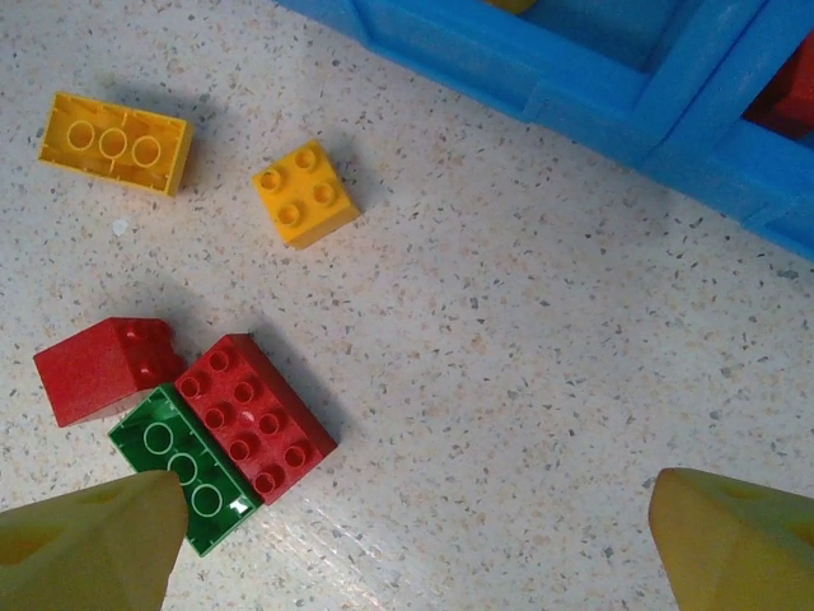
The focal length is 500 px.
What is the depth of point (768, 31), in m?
0.114
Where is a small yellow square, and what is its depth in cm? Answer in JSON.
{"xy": [303, 191], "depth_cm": 19.8}
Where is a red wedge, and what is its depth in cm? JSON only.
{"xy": [103, 369], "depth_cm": 19.4}
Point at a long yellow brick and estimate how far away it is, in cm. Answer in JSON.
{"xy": [116, 143], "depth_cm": 21.2}
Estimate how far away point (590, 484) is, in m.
0.197
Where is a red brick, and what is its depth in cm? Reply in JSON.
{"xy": [256, 413], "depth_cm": 19.8}
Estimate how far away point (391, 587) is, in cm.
20.6
